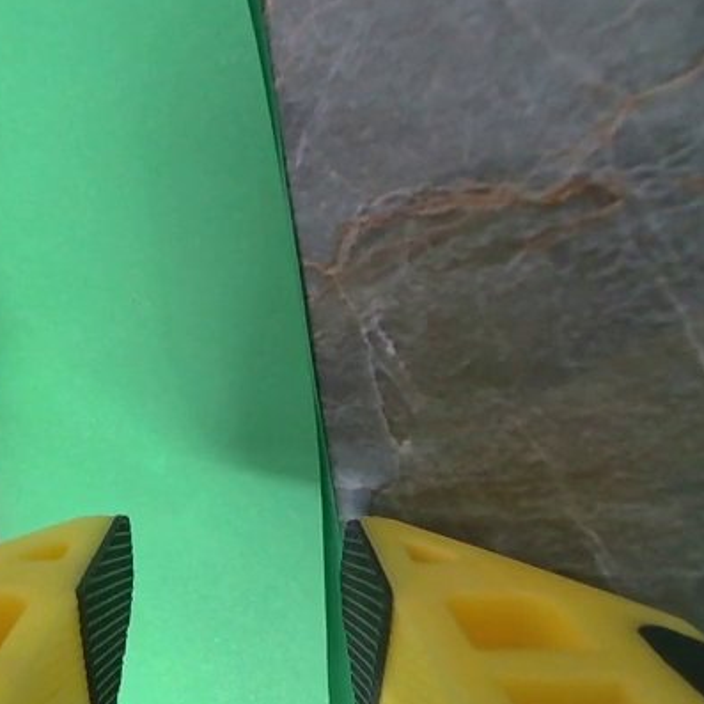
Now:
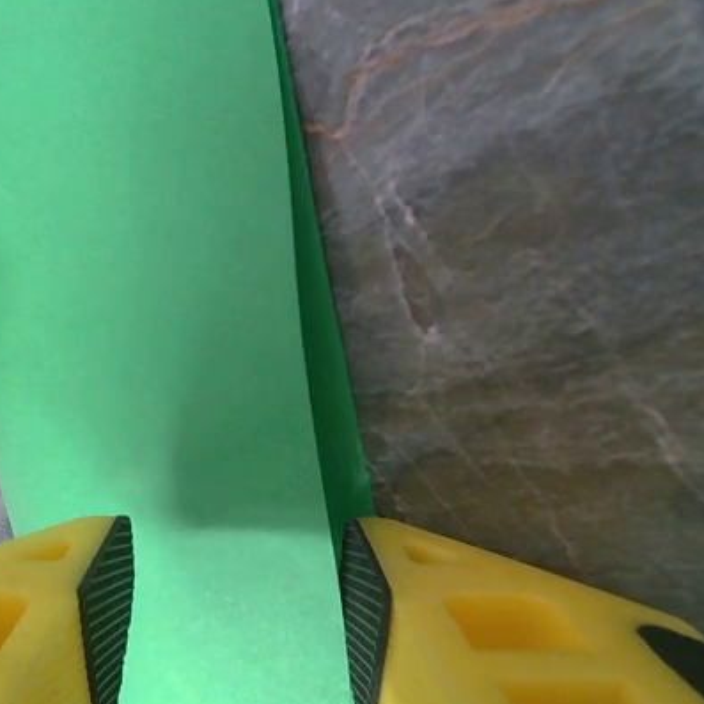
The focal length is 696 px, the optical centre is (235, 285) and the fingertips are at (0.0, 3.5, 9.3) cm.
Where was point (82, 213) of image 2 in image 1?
[89, 301]
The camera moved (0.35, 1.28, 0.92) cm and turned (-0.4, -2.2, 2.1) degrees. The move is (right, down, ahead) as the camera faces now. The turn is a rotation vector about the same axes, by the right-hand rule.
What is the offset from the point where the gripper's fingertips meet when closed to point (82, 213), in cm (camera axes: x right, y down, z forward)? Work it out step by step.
Match in image 1: (89, 301)
Lens distortion: small
Without the rotation = (89, 301) rotated by (0.4, 2.2, -2.1) degrees = (117, 301)
Parallax in y = 301 − 213 = 88 px
Pixels from centre = 301 − 285 = 16 px
Depth = (focal length × move down − pixels from centre × move ahead) / parallax = (696 × 1.28 − 16 × 0.92) / 88 = (890.88 − 14.72) / 88 = 876.16 / 88 = 10.0 cm
Right of the camera = (x − centre x) × depth / focal length = (82 − 235) × 10.0 / 696 = -2.2 cm
Down from the camera = (y − centre y) × depth / focal length = (213 − 285) × 10.0 / 696 = -1.0 cm
From the fingertips = (right, down, depth) − fingertips = (-2.2, -1.0, 10.0) − (0.0, 3.5, 9.3) = (-2.2, -4.5, 0.7) cm
Is that point where the fingertips would close? no
